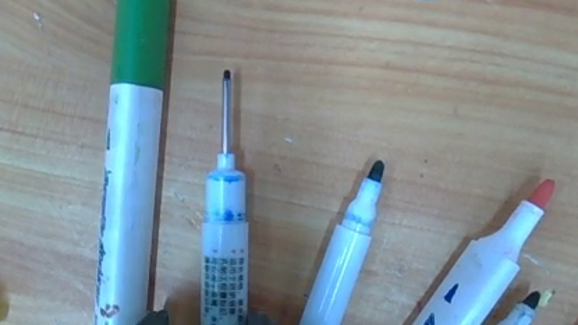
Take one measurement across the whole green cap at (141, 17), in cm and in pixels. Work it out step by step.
Actual size ≈ 1.2 cm
Endpoints: (115, 15), (168, 19)
Apparent size = √((168 - 115)² + (19 - 15)²) = 53 px
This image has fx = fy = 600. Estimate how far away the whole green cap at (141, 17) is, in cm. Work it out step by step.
Distance = focal length · actual size / apparent size = 600 · 1.2 / 53 = 13.6 cm
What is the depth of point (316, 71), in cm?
14.2
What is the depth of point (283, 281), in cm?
15.0
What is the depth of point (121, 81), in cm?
13.8
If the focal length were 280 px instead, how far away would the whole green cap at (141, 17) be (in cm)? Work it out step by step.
Distance = focal length · actual size / apparent size = 280 · 1.2 / 53 = 6.3 cm
